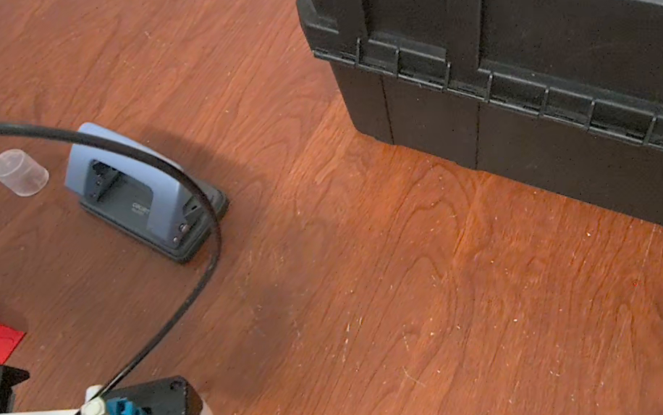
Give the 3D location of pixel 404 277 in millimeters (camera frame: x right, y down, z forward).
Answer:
(52, 45, 333)

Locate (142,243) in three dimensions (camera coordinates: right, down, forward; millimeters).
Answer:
(-129, 25, 397)

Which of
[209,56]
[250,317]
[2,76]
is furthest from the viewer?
[2,76]

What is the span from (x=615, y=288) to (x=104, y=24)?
517 mm

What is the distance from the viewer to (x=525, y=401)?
0.903 ft

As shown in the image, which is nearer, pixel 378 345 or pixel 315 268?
pixel 378 345

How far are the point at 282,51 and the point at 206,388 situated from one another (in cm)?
28.1

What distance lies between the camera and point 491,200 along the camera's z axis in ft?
1.13

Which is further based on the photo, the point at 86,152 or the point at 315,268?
the point at 86,152

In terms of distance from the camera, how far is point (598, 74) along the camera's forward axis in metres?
0.23

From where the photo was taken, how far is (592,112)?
9.27 inches

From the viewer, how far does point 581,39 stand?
8.61 inches

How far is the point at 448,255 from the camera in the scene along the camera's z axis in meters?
0.33

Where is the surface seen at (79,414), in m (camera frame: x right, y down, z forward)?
(-0.088, 0.071, 0.206)

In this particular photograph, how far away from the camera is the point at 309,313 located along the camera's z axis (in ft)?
1.11

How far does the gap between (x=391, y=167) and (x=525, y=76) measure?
0.15 meters

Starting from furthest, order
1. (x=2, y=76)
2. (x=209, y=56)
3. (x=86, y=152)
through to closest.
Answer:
(x=2, y=76)
(x=209, y=56)
(x=86, y=152)

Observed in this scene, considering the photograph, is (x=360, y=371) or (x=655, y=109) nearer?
(x=655, y=109)

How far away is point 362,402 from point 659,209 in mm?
224

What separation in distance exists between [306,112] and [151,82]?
14.9cm

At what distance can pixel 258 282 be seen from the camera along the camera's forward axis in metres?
0.36

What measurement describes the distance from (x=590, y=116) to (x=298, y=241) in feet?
0.71

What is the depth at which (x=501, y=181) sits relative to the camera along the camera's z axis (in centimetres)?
35.1
